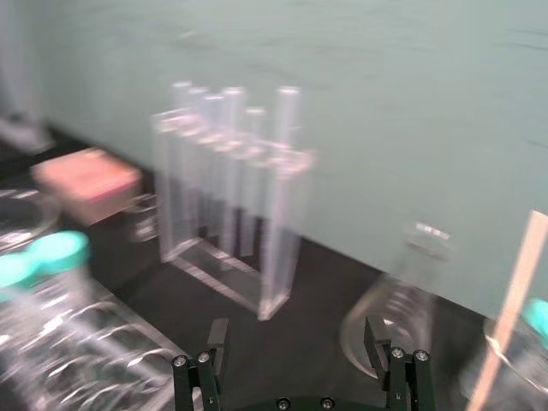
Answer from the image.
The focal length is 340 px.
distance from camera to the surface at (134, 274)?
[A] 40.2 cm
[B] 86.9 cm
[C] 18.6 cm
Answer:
[A]
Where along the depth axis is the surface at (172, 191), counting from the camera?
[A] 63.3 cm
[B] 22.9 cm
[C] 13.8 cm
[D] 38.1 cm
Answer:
[D]
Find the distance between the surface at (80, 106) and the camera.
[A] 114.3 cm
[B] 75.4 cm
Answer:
[A]
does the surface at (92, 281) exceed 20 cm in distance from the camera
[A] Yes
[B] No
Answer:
[A]
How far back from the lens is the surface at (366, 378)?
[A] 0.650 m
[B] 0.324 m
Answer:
[B]
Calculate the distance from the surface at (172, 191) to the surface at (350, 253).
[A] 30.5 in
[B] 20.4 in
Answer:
[B]
